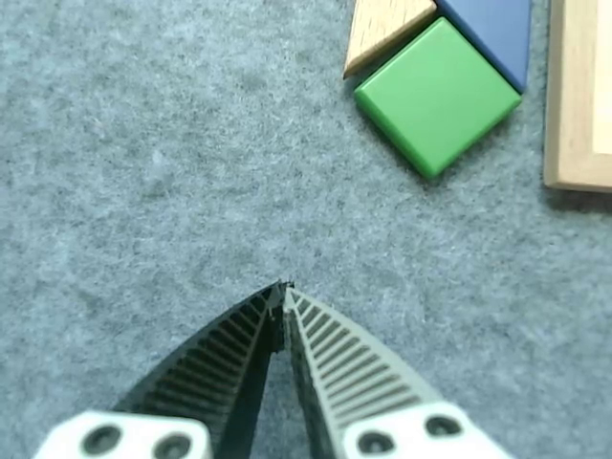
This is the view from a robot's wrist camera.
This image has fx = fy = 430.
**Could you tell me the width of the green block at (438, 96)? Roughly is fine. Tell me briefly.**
The green block at (438, 96): about 4cm.

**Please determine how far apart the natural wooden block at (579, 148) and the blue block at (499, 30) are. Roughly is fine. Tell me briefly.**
4cm or so.

